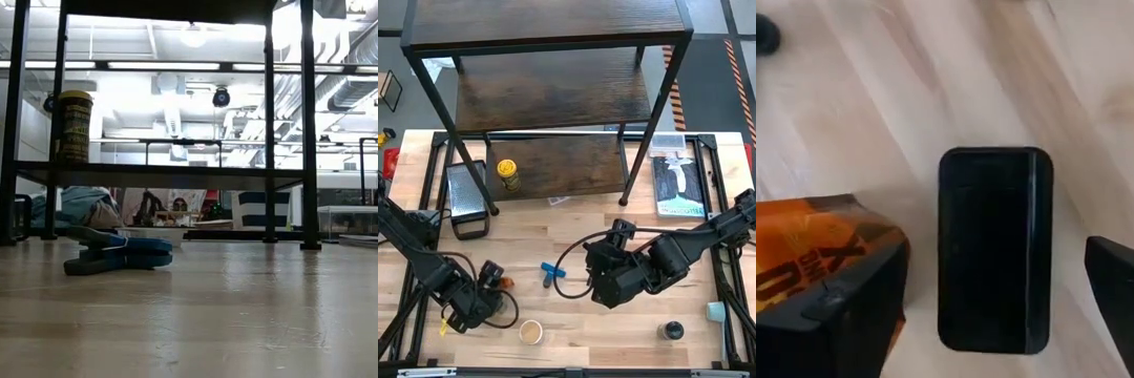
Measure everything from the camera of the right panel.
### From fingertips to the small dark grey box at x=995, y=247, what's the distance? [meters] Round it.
Around 0.02 m

